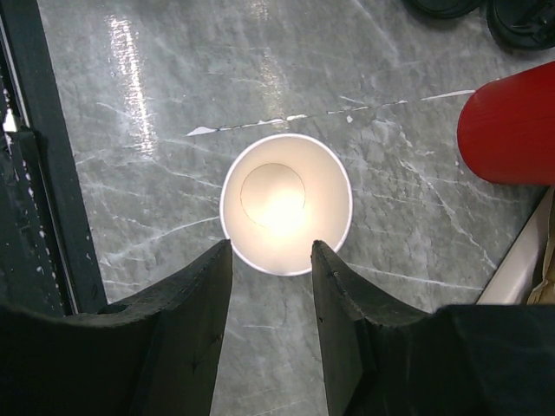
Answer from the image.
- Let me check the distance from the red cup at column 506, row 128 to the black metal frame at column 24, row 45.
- roughly 0.413 m
